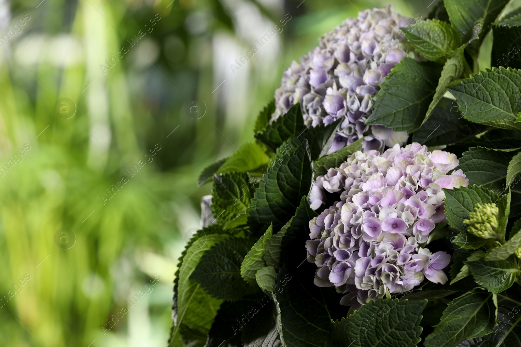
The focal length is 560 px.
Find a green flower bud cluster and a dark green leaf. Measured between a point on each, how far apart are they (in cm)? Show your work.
Green flower bud cluster: at (483, 221), depth ~ 45.6 cm
Dark green leaf: at (190, 290), depth ~ 61.6 cm
Difference in the image plane ~ 27.5 cm
Depth difference = 61.6 - 45.6 = 16.0 cm
Total distance = sqrt(difference in the image plane**2 + depth difference**2) = sqrt(27.5**2 + 16.0**2) = 31.8 cm
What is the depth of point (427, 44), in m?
0.583
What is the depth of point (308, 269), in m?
0.550
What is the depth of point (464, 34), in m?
0.610
